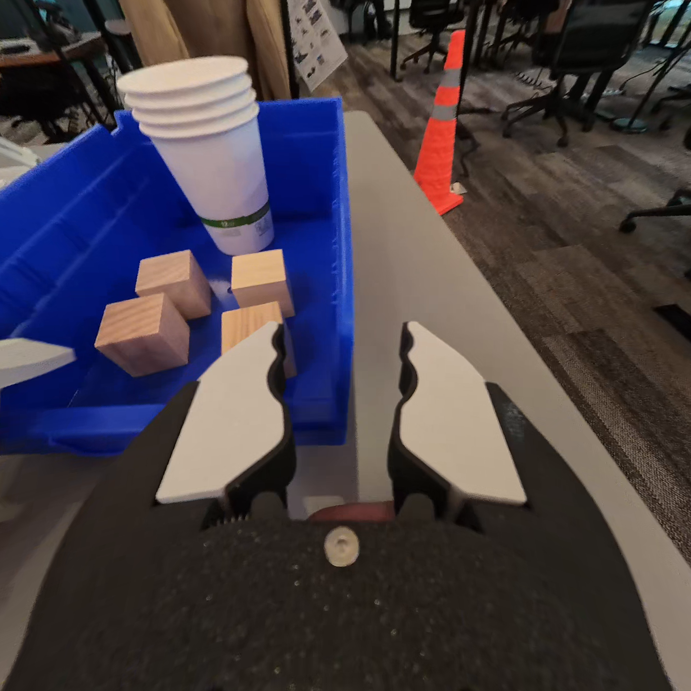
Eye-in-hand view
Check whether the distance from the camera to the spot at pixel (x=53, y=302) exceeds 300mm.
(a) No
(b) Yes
(a) No
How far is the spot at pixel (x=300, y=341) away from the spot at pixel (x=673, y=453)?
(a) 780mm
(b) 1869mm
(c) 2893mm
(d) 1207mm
(d) 1207mm
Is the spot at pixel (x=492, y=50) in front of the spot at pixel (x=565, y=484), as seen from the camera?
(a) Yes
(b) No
(b) No
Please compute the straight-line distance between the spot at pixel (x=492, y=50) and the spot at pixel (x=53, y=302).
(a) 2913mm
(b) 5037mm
(b) 5037mm
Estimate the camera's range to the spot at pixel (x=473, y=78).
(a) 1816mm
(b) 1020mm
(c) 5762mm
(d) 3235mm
(d) 3235mm
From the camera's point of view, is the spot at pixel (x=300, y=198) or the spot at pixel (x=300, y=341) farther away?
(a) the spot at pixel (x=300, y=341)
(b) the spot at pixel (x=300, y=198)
(b) the spot at pixel (x=300, y=198)
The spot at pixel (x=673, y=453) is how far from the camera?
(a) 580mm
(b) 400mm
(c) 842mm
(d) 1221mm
(c) 842mm
